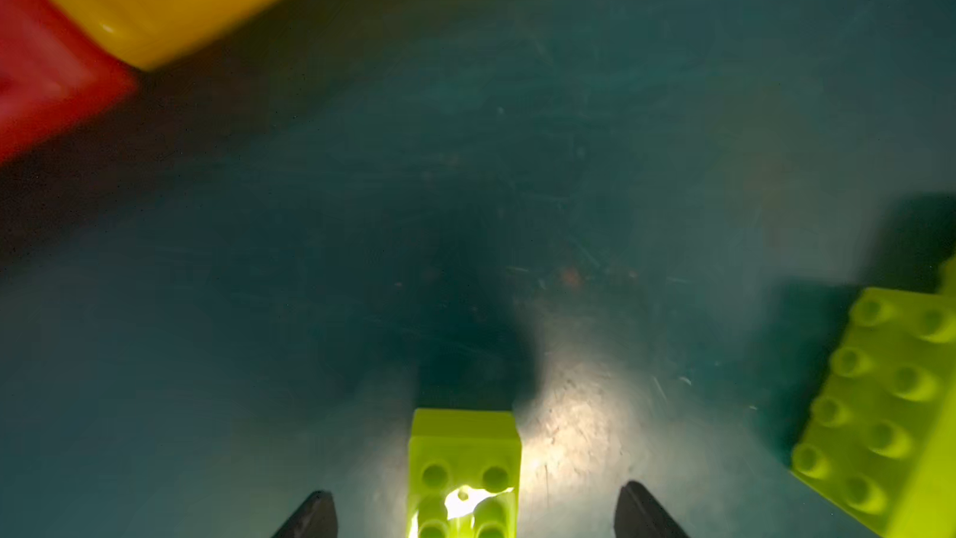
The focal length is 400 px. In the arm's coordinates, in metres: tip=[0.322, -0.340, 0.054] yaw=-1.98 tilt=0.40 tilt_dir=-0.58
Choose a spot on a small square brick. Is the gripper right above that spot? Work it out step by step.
Small square brick: pixel (464, 439)
Going straight down, the gripper lands at: (471, 460)
Error right in the picture: about -0.002 m
Error up in the picture: about 0.005 m
Picture right, in the arm's axes = (cos(yaw), sin(yaw)) = (cos(-1.98), sin(-1.98)) = (-0.398, -0.917)
Picture up, in the arm's axes = (-sin(yaw), cos(yaw)) = (0.917, -0.398)
Move = error right * picture right + error up * picture up = -0.002 * (-0.398, -0.917) + 0.005 * (0.917, -0.398) = (0.005, 0.000) m
Target = tip + move = (0.322, -0.340) + (0.005, 0.000) = (0.327, -0.340) m
Length of the move = sqrt(0.005^2 + 0.000^2) = 0.005 m
Lined up (within 0.02 m)? 0.005 < 0.02, so yes
